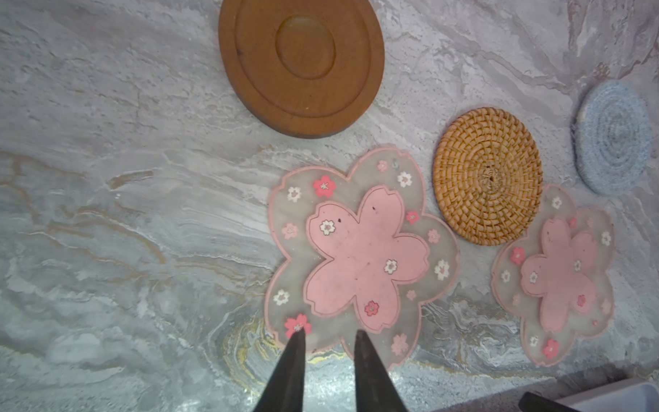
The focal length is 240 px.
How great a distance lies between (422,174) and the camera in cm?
19.2

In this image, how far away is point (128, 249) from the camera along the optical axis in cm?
14.3

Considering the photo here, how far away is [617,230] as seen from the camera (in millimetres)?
249

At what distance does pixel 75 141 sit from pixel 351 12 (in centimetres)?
18.6

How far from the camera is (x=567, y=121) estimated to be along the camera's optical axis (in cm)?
23.3

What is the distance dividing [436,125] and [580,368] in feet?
0.874

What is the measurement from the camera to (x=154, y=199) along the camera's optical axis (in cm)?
14.6

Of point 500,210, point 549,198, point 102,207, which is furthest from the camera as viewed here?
point 549,198

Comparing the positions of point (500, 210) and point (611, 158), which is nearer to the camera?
point (500, 210)

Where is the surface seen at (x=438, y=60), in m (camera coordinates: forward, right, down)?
(0.197, 0.089, -0.110)

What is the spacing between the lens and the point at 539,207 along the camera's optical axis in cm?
22.0

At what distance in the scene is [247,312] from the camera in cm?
15.8

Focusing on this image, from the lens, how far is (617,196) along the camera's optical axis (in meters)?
0.250

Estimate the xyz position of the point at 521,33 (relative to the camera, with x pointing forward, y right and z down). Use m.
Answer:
(0.218, 0.174, -0.146)

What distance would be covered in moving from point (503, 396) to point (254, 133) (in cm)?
29.0

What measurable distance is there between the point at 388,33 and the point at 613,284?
0.322m

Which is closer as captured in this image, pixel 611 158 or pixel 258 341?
pixel 258 341

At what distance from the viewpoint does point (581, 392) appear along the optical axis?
23.7 cm

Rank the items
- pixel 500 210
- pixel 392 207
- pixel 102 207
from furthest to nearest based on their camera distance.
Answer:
1. pixel 500 210
2. pixel 392 207
3. pixel 102 207

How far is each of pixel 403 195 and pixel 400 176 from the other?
1.4cm

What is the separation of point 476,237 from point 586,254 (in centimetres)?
13.8

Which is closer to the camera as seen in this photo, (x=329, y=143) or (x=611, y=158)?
(x=329, y=143)

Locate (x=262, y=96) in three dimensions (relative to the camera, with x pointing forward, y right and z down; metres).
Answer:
(0.153, -0.042, -0.065)
